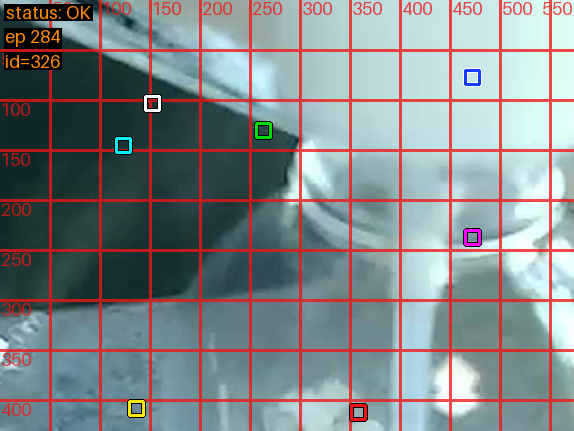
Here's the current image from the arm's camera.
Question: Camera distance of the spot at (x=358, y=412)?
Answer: 3.4 in

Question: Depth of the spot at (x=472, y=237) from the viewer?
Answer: 3.3 in

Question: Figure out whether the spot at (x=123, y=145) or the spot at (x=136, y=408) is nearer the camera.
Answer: The spot at (x=123, y=145)

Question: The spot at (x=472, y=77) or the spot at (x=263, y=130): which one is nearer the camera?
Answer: The spot at (x=472, y=77)

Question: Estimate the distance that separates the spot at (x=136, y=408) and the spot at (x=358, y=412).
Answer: 10.3 in

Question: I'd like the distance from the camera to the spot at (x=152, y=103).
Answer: 3.9 in

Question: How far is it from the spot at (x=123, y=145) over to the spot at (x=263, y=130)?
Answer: 0.7 in

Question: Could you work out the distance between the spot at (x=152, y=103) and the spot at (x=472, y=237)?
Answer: 1.4 in

